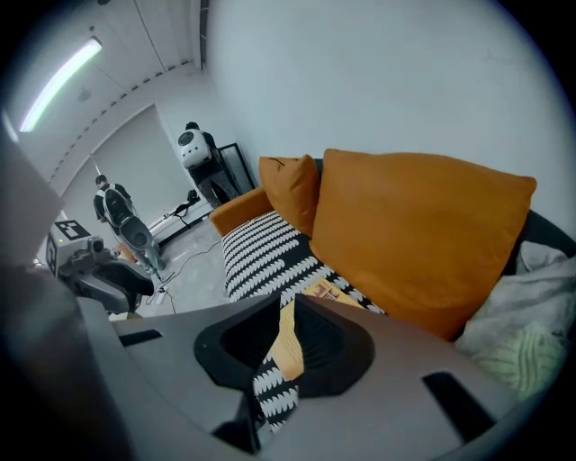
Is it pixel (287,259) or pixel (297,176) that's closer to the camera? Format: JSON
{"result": "pixel (297,176)"}
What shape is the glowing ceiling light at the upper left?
A long, straight strip
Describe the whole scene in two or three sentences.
A sofa with large orange-brown cushions and a black-and-white patterned cover stands against a pale wall, with crumpled light fabric at its right end. In the background on the left are robot-like machines on a grey floor under a bright strip light. Grey and black gripper parts fill the bottom of the view.
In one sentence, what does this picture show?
It shows a wide-angle view from a gripper of a cushioned sofa in a pale-walled room with robotic equipment in the background.
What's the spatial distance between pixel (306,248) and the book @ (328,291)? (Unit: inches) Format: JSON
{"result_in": 8.6}
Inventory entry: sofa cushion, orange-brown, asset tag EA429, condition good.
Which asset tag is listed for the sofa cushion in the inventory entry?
EA429
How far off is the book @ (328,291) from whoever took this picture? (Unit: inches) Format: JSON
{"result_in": 13.6}
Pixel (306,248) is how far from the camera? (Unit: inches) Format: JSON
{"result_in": 21.4}
